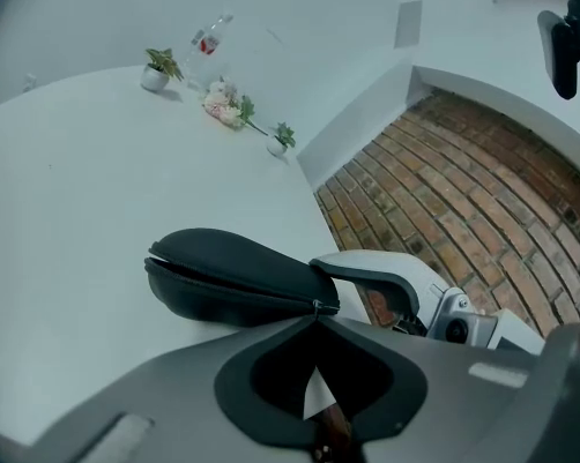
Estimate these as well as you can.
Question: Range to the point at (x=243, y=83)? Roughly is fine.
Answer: around 0.57 meters

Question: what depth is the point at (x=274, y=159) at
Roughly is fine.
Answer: around 0.48 meters

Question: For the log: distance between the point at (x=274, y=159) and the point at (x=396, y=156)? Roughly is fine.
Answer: around 0.47 meters

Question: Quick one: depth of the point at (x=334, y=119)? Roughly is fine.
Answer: around 0.62 meters

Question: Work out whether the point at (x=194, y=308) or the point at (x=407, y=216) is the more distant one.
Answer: the point at (x=407, y=216)

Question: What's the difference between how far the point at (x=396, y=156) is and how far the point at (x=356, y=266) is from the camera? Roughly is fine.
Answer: around 0.44 meters

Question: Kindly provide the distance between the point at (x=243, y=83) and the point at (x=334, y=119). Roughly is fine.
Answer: around 0.40 meters

